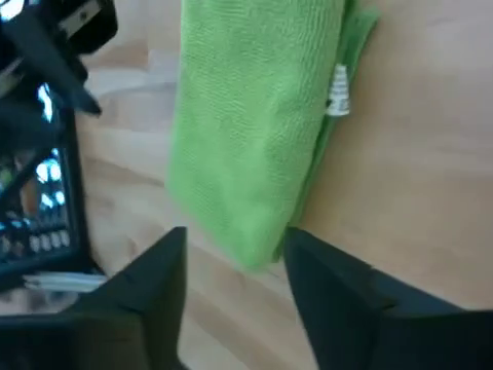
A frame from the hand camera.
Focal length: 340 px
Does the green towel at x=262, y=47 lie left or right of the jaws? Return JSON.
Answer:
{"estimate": "right"}
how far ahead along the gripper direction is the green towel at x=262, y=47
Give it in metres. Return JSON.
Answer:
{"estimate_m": 0.072}
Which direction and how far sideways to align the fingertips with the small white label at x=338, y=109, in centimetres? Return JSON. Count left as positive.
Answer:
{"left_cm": -4.5}
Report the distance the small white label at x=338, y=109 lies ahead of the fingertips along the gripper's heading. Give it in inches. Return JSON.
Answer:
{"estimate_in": 2.1}
